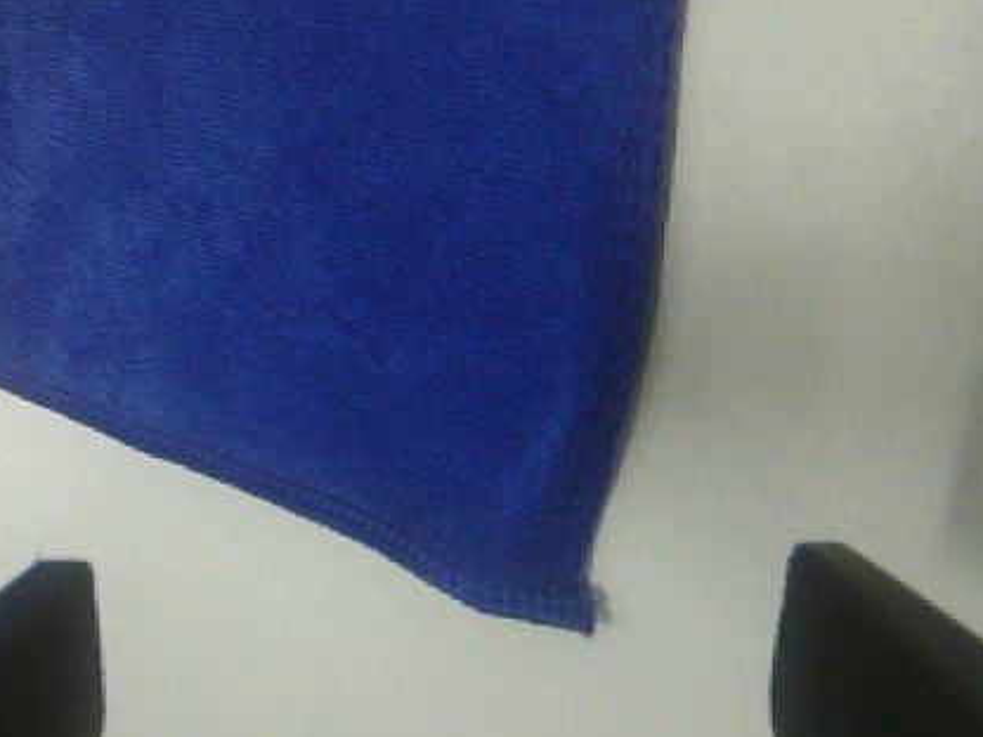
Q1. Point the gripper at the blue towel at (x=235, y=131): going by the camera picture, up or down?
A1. Go up.

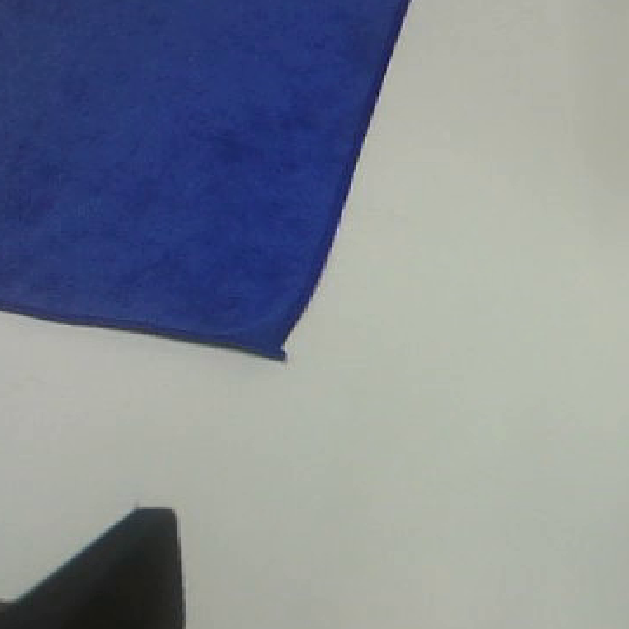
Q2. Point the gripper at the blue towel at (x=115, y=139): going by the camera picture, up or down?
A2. Go up.

